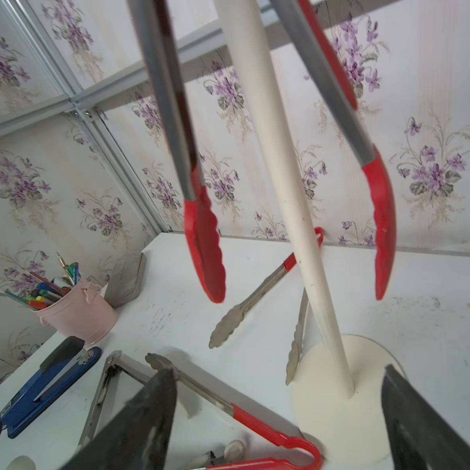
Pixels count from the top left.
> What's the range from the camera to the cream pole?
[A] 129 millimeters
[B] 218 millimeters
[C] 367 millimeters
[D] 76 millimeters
A
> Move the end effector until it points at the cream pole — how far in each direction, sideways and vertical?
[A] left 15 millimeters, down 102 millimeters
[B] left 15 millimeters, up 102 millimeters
B
